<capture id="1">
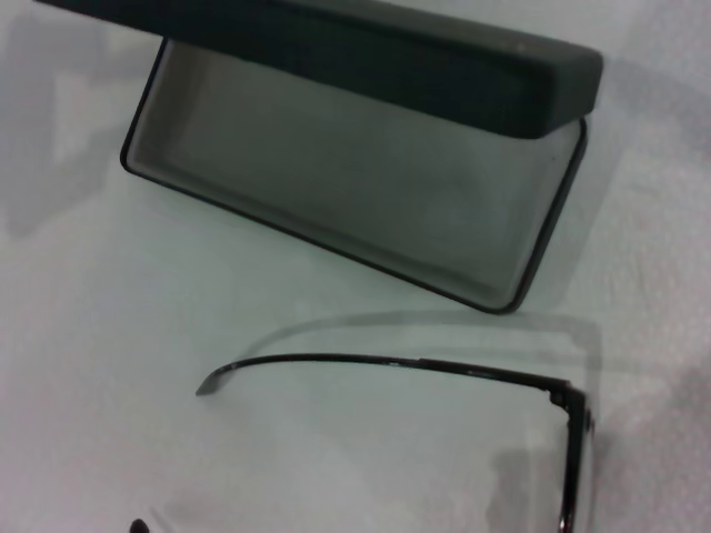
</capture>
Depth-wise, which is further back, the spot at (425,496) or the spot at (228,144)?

My answer is the spot at (228,144).

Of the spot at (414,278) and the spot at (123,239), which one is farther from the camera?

The spot at (123,239), it's more distant.

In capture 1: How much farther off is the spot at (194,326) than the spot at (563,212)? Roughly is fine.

Estimated 2 inches.

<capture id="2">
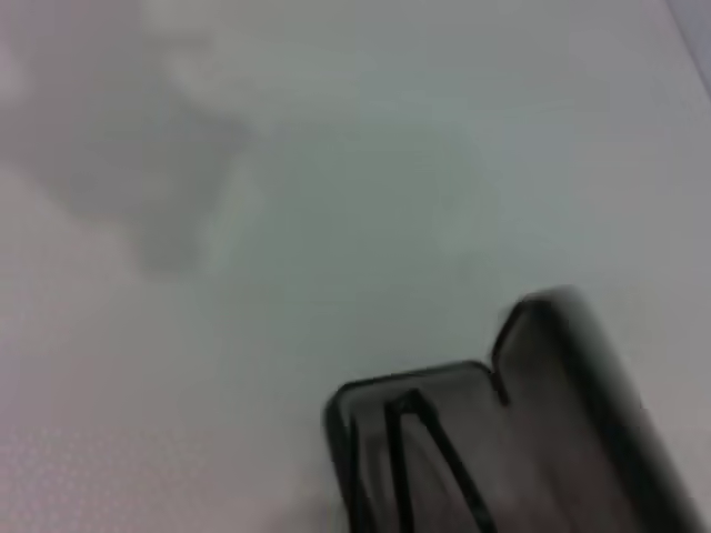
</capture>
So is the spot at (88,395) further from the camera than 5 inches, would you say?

Yes

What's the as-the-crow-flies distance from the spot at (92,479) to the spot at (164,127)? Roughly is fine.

6 inches or so.

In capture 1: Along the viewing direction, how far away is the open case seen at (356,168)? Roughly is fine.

10 inches from the camera.

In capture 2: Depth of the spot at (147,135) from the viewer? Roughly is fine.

Looks like 11 inches.

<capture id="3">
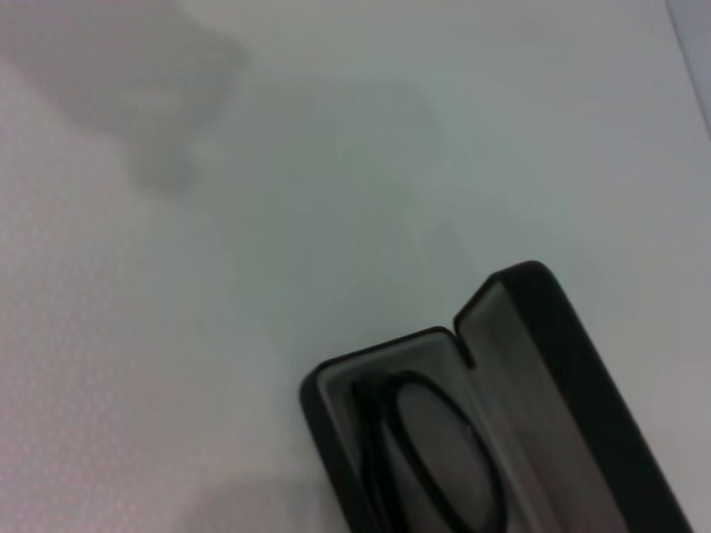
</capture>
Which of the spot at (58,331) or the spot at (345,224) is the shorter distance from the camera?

The spot at (58,331).

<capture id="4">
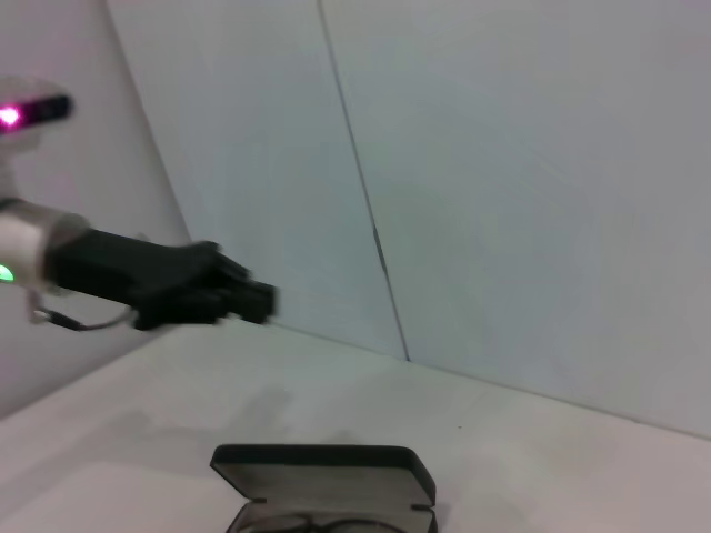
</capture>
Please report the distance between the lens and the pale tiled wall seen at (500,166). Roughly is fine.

21 inches from the camera.

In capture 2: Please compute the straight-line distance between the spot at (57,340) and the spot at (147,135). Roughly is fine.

Around 4 inches, point to point.

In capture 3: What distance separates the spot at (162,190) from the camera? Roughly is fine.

It's 9 inches away.

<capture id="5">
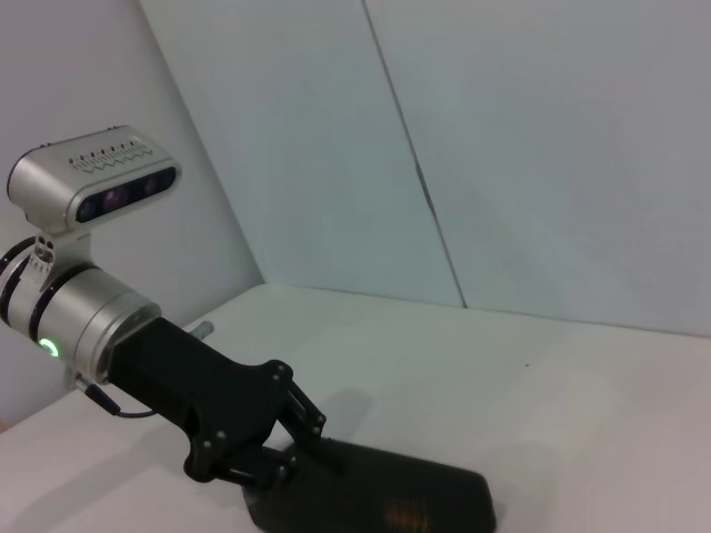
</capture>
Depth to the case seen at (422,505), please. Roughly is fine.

Roughly 16 inches from the viewpoint.

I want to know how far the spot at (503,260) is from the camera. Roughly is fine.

The camera is 24 inches from the spot at (503,260).

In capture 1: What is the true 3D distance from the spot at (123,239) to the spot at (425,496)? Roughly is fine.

Around 6 inches.

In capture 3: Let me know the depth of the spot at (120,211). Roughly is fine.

Around 9 inches.

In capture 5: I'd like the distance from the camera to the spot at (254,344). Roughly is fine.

Roughly 31 inches.

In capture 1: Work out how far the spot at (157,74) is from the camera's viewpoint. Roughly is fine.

I'd say 12 inches.

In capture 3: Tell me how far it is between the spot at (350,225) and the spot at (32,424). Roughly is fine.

Straight line: 5 inches.

